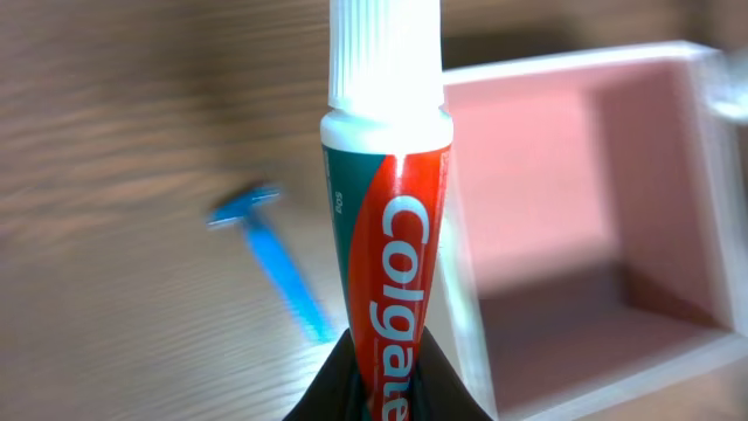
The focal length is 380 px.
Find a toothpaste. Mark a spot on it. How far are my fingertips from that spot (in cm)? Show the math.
Where the fingertips would meet: pixel (373, 345), depth ≈ 9.5 cm
Toothpaste: pixel (386, 124), depth ≈ 5.3 cm
Ahead = object depth − fingertip depth = 5.3 − 9.5 = -4.2 cm
Right of the fingertips ≈ 0.2 cm
Down from the fingertips ≈ -4.6 cm
Total distance = √(ahead² + right² + down²) = √((-4.2)² + 0.2² + (-4.6)²) = 6.2 cm
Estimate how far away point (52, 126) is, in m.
0.226
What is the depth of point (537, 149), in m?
0.306
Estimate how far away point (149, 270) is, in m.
0.238
